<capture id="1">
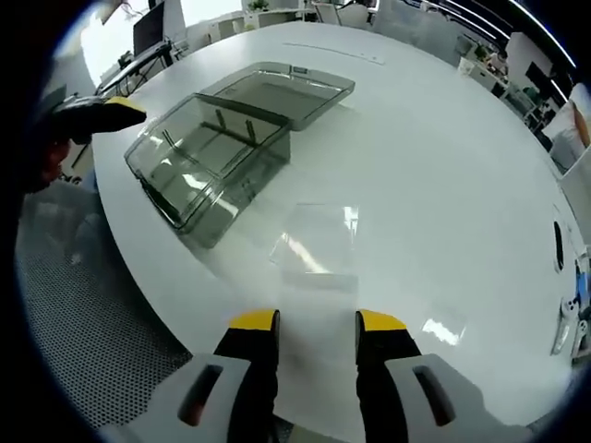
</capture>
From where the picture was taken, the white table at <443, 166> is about 185 mm away.
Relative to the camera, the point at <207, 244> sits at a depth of 134 mm.
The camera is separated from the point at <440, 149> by 197 mm.
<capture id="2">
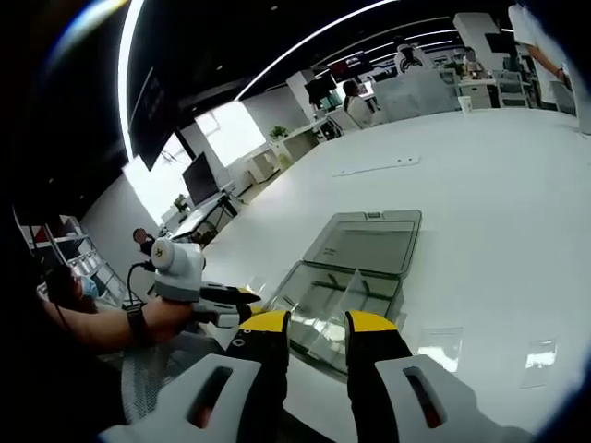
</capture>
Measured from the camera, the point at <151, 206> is 3056 mm away.
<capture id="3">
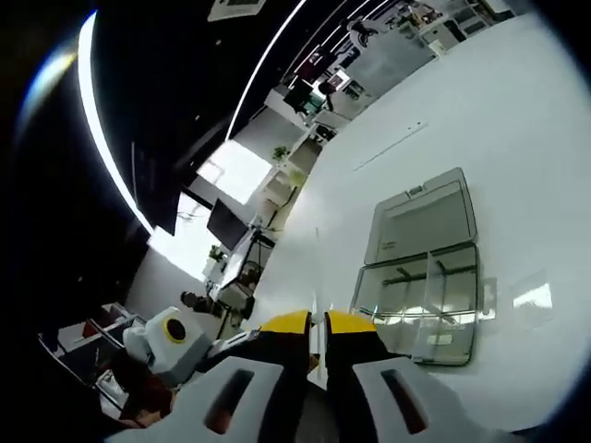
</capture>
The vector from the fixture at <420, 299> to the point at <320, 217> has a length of 447 mm.
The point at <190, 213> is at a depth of 3825 mm.
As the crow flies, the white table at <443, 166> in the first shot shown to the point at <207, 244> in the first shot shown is 256 mm.
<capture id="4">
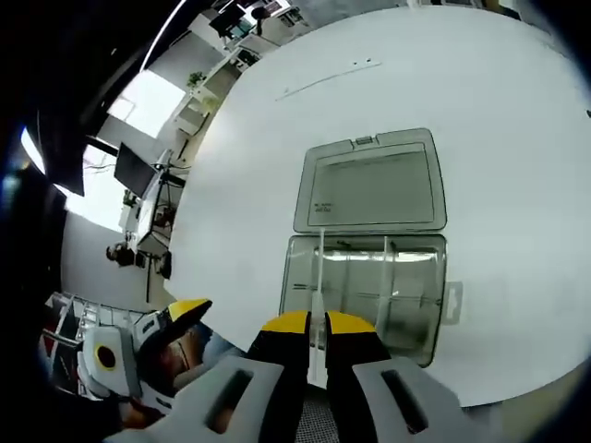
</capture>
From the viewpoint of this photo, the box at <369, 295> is 197 mm away.
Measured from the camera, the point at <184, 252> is 483 mm away.
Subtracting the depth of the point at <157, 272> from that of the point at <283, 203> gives -2557 mm.
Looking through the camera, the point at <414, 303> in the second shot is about 196 mm away.
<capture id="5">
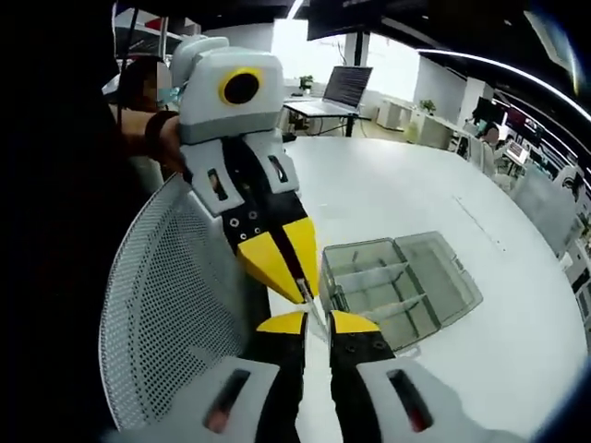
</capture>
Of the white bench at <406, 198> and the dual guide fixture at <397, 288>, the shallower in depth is the dual guide fixture.
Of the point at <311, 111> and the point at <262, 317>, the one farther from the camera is the point at <311, 111>.
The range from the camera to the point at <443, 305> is 234 mm.
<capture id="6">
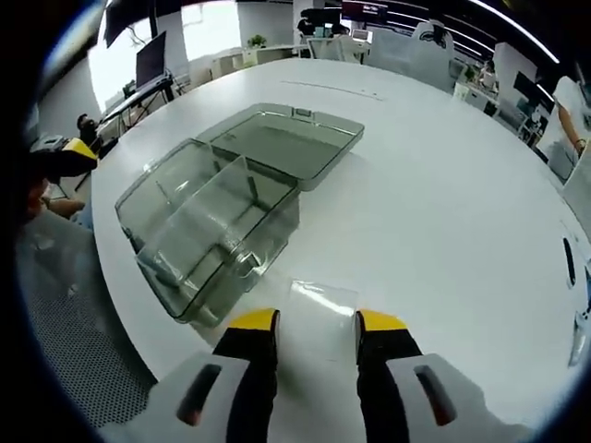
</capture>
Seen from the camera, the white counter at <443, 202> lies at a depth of 180 mm.
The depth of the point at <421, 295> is 125 mm.
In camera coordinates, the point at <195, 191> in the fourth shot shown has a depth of 550 mm.
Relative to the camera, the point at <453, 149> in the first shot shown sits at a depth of 201 mm.
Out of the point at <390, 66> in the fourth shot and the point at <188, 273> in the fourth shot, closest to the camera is the point at <390, 66> in the fourth shot.
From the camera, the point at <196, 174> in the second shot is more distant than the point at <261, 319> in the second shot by 784 mm.
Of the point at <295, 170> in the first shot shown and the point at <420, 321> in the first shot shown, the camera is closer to the point at <420, 321> in the first shot shown.
